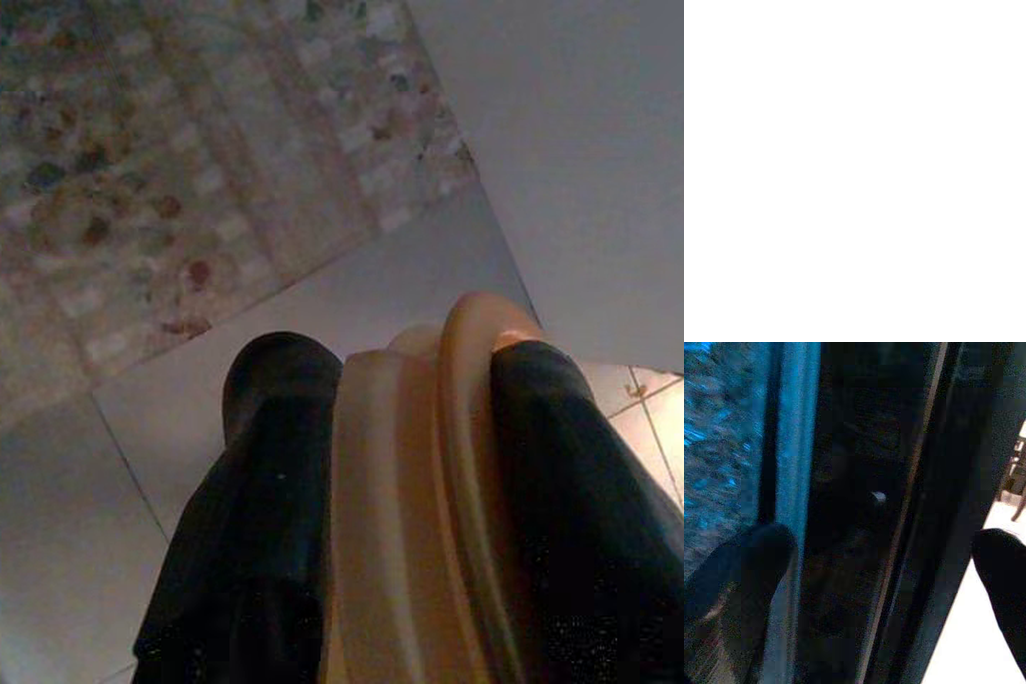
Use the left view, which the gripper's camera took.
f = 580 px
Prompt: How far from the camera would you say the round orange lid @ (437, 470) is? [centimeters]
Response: 6.8 centimeters

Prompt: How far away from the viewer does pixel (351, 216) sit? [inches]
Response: 26.2 inches

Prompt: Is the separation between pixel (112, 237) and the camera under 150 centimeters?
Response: yes

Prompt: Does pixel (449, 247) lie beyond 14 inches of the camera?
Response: yes

